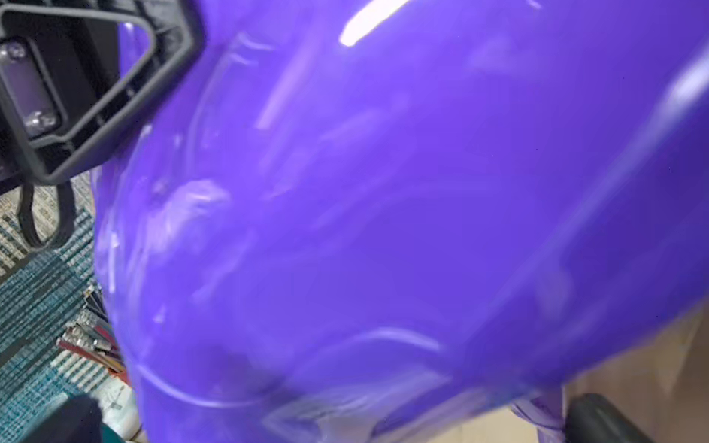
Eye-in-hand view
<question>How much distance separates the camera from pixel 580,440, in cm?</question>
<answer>9.6 cm</answer>
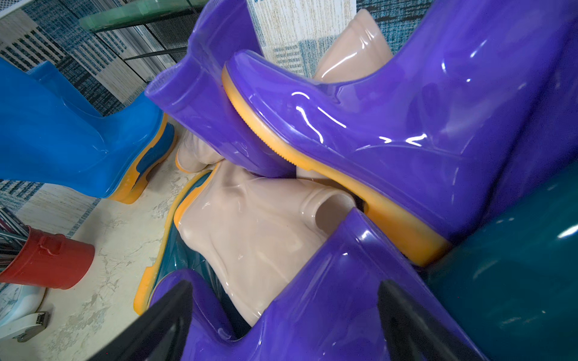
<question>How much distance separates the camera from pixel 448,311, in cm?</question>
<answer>12.9 cm</answer>
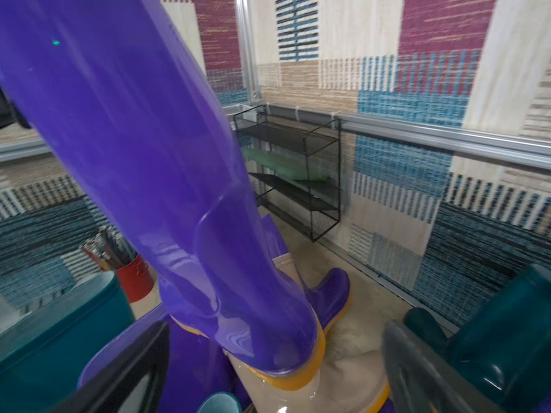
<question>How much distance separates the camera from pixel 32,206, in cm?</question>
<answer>59.7 cm</answer>
